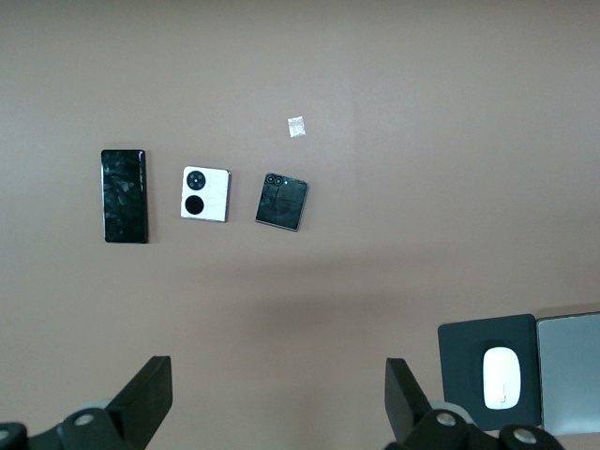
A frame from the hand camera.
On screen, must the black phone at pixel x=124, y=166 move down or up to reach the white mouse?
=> Down
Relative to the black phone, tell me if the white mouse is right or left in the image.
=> Right
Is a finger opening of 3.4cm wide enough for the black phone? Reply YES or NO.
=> NO
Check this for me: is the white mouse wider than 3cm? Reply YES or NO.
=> YES
